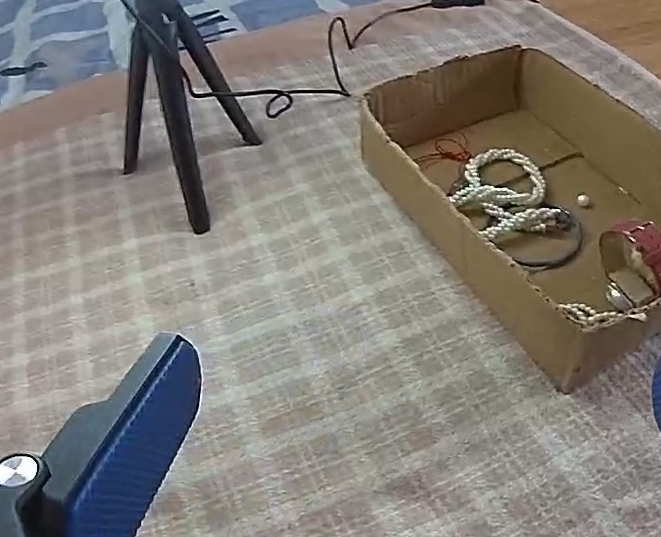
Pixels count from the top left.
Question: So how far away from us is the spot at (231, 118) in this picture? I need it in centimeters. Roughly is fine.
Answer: 51 centimeters

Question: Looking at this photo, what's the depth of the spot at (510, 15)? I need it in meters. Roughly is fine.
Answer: 0.67 meters

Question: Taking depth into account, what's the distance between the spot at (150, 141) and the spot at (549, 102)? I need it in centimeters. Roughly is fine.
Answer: 36 centimeters

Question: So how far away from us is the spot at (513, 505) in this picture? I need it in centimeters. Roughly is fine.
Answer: 29 centimeters

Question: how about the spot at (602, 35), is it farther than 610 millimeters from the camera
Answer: yes

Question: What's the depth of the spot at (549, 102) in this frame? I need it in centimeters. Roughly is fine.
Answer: 48 centimeters

